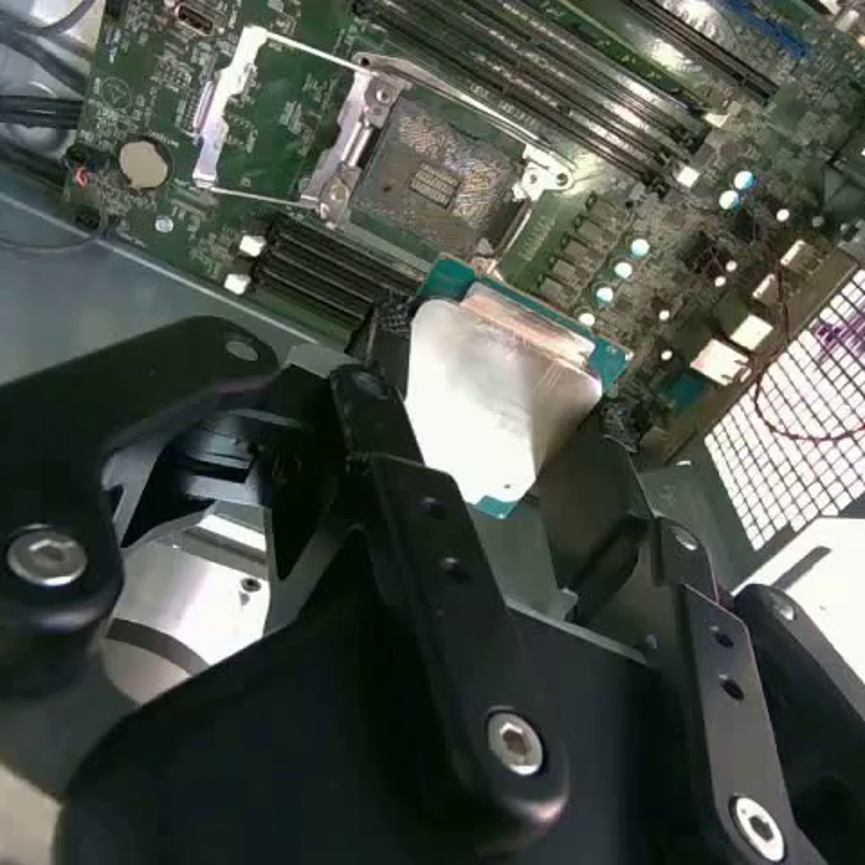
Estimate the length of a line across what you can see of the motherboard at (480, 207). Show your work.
Real size ≈ 33.0 cm
Opposite edges: (71, 207), (822, 207)
Apparent size = 822 - 71 = 751 px
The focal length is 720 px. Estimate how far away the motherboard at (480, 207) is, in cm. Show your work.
Distance = focal length · real size / apparent size = 720 · 33.0 / 751 = 31.6 cm
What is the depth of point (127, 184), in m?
0.310
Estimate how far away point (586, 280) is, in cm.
33.1
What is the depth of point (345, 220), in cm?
31.5
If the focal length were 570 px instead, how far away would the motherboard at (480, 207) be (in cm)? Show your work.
Distance = focal length · real size / apparent size = 570 · 33.0 / 751 = 25.0 cm
